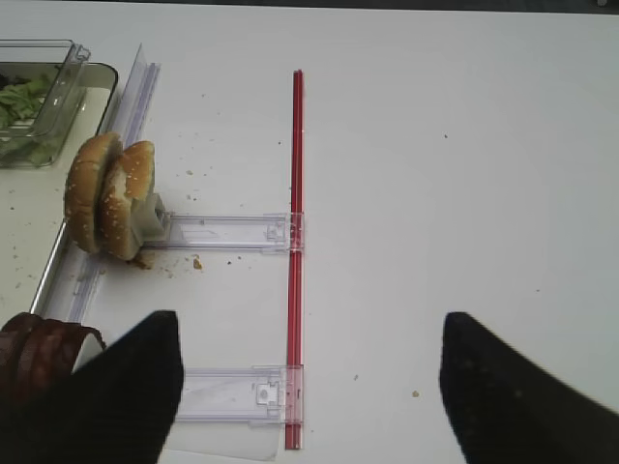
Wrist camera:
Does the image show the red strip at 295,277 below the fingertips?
No.
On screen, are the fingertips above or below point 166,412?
In the picture, the fingertips are above point 166,412.
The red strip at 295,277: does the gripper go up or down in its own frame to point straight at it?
Move down.
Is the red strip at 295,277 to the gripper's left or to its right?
Left, that's it.
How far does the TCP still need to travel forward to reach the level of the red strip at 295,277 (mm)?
Still 238 millimetres.
